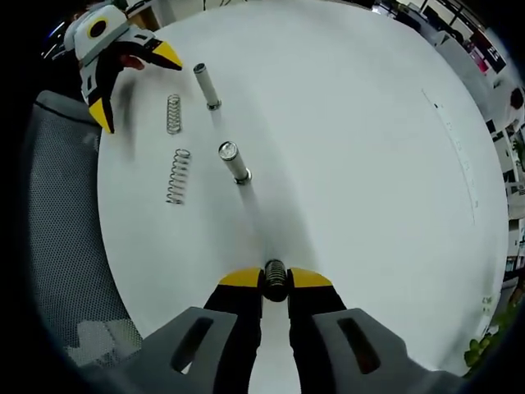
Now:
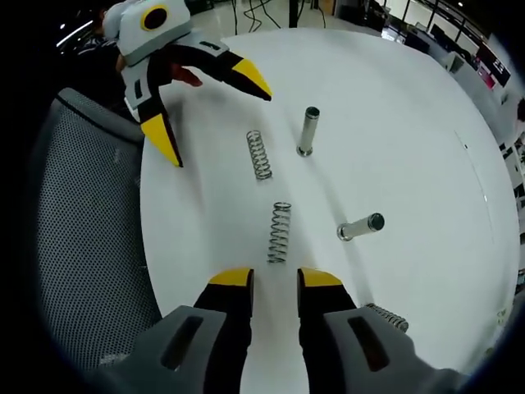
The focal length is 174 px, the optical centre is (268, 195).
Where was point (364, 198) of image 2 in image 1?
[267, 140]
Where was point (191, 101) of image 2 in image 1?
[140, 81]
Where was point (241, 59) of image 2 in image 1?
[161, 43]
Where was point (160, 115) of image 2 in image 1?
[100, 98]
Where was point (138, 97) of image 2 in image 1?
[89, 88]
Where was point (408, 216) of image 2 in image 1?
[329, 161]
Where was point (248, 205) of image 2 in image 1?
[162, 155]
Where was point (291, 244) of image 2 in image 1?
[189, 184]
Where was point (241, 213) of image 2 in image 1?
[157, 162]
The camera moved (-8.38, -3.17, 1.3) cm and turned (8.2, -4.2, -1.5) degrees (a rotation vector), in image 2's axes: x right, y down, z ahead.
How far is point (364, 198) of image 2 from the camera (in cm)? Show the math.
Same point in image 1: (267, 140)
Lens distortion: too large to triangulate
Depth by eye ≈ 15.5 cm
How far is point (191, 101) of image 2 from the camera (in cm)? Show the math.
Same point in image 1: (140, 81)
Lens distortion: too large to triangulate
Depth by eye ≈ 22.1 cm
